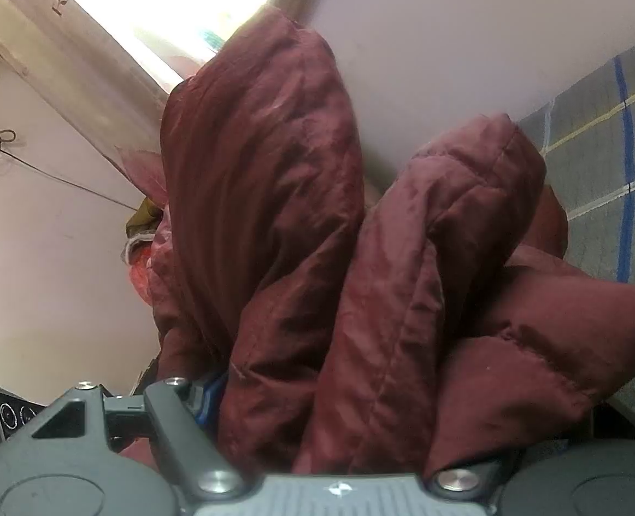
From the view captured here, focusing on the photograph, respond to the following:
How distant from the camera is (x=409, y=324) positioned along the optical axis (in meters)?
0.070

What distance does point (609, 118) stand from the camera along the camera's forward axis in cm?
31.3

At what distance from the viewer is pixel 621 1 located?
26.6 cm

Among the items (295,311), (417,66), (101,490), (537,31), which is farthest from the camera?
(417,66)

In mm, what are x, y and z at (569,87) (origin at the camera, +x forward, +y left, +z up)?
(393, -301, 214)

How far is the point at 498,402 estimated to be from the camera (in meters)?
0.060

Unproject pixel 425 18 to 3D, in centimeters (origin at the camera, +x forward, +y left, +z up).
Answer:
(43.5, -13.0, 30.4)

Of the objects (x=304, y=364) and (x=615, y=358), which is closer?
(x=615, y=358)

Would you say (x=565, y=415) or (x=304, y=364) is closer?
(x=565, y=415)

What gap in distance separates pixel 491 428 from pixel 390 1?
527mm

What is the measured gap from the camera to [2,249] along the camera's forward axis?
4.087ft

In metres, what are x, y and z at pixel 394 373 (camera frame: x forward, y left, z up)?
(0.069, -0.013, -0.020)

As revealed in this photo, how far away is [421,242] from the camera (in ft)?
0.242

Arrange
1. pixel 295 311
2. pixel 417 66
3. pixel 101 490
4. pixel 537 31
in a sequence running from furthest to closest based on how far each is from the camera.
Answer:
pixel 417 66
pixel 537 31
pixel 295 311
pixel 101 490

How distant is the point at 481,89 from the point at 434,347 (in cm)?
50.4

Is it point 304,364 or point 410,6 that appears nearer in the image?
point 304,364

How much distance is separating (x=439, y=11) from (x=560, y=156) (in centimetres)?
23.0

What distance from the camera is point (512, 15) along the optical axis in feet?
1.195

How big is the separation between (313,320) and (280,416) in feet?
0.079

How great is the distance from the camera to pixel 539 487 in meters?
0.047

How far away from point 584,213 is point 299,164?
28.6cm

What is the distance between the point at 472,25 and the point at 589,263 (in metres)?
0.331

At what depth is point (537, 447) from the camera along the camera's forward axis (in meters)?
0.058
